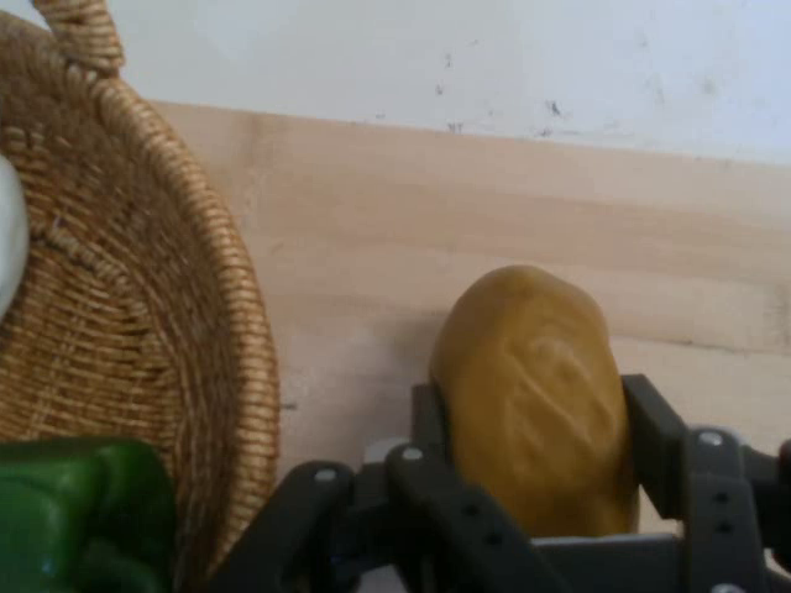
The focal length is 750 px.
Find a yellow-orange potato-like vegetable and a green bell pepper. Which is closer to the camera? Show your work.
Yellow-orange potato-like vegetable: at (523, 365), depth ≈ 16.3 cm
Green bell pepper: at (87, 503), depth ≈ 18.4 cm
Compare the depths: 16.3 < 18.4
Answer: yellow-orange potato-like vegetable
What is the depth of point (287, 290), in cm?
26.6
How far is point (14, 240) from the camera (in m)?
0.233
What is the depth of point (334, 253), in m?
0.271
